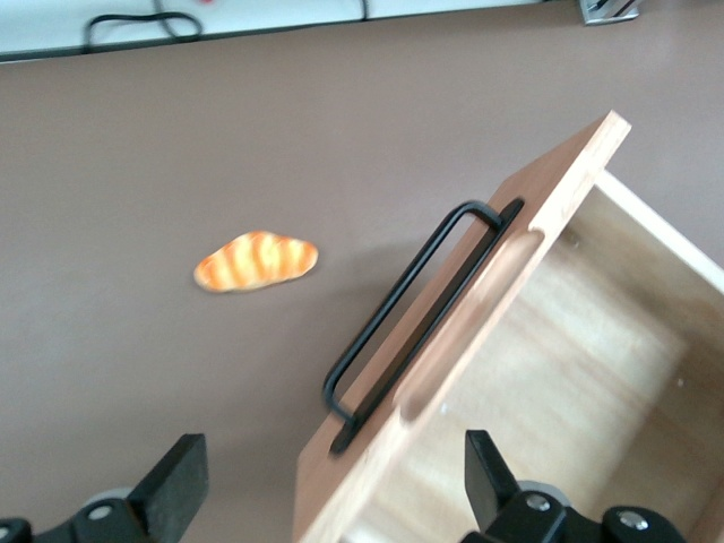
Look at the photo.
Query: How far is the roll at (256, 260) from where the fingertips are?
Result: 0.348 m
